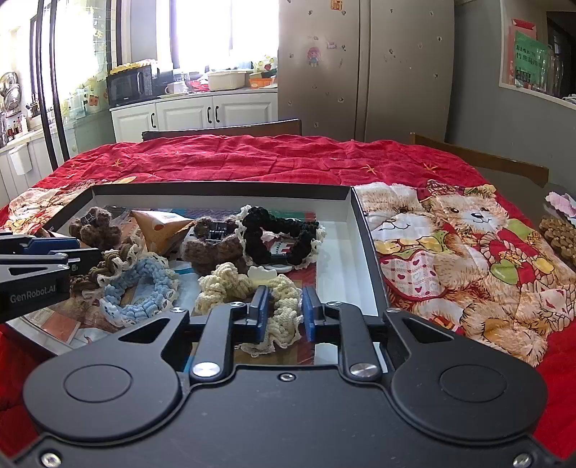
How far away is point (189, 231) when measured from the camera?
0.658ft

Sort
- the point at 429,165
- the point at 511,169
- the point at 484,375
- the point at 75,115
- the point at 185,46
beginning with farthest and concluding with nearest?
the point at 185,46, the point at 75,115, the point at 511,169, the point at 429,165, the point at 484,375

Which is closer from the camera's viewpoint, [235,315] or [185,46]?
[235,315]

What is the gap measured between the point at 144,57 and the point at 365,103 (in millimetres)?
1896

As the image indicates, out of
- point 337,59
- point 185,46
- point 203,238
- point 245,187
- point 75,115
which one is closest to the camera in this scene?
point 203,238

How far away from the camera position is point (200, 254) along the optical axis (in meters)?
0.185

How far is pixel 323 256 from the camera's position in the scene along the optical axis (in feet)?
0.720

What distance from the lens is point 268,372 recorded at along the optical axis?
0.057 metres

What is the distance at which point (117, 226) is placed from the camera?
0.255 meters

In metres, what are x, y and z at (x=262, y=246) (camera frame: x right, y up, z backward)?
(-0.017, -0.014, -0.197)

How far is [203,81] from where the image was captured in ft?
5.672

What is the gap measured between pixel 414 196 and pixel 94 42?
98.23 inches

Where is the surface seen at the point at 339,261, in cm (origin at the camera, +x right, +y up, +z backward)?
(4.3, -2.8, -21.1)

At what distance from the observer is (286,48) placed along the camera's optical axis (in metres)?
1.087

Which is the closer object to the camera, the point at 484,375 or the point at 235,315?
the point at 484,375

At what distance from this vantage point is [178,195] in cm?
27.7

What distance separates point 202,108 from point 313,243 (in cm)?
173.4

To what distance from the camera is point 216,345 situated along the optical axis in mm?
66

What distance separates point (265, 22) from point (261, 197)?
2.057 metres

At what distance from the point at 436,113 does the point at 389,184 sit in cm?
117.9

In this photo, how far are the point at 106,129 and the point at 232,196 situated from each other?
2.253 meters

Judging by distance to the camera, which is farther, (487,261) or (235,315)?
(487,261)

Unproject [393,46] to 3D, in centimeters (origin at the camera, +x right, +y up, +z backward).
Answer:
(52.4, 87.6, -101.9)
